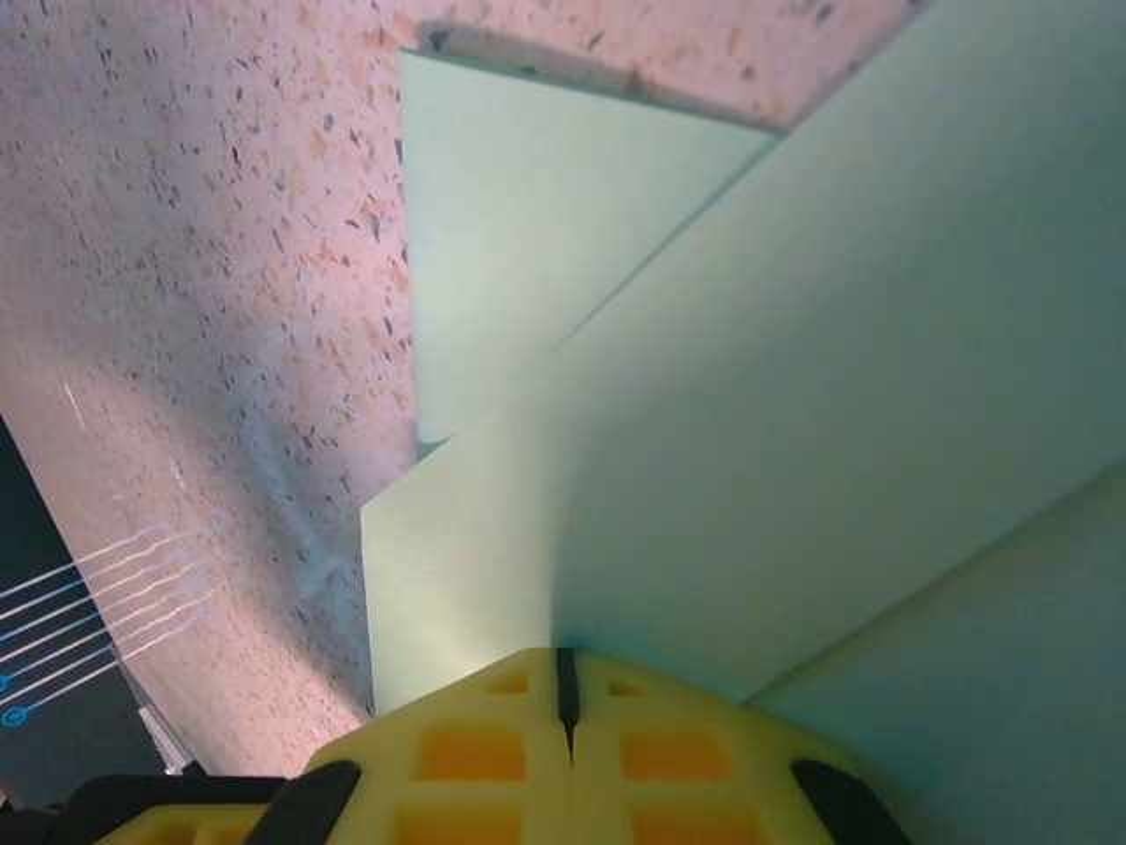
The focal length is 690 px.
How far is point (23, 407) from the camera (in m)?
0.424
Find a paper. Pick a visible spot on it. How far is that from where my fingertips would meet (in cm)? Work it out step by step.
Where the fingertips would meet: at (575, 685), depth ≈ 9.3 cm
Paper: at (866, 368), depth ≈ 5.2 cm
Ahead = object depth - fingertip depth = 5.2 - 9.3 = -4.1 cm
Right of the fingertips ≈ 2.1 cm
Down from the fingertips ≈ -3.9 cm
Straight-line distance = √(ahead² + right² + down²) = √((-4.1)² + 2.1² + (-3.9)²) = 6.0 cm
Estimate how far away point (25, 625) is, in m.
0.590
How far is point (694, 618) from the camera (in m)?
0.074
